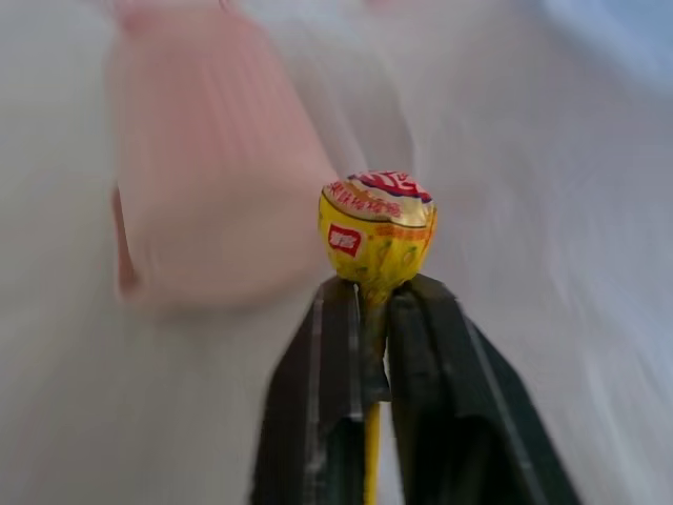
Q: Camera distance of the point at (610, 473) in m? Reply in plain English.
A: From the viewpoint of this photo, the point at (610, 473) is 0.111 meters away.
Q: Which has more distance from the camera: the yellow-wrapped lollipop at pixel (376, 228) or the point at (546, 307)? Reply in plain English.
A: Of the point at (546, 307) and the yellow-wrapped lollipop at pixel (376, 228), the one sitting further away is the point at (546, 307).
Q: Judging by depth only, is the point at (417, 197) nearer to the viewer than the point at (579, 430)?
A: yes
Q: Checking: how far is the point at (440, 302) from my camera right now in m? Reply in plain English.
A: The camera sees the point at (440, 302) at a depth of 0.075 meters.
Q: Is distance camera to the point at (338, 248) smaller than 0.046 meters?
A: no
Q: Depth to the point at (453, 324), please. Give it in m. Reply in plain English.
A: The point at (453, 324) sits 0.070 meters from the camera.
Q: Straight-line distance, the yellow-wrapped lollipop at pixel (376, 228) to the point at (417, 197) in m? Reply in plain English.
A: The segment joining the yellow-wrapped lollipop at pixel (376, 228) and the point at (417, 197) has a length of 0.015 meters.
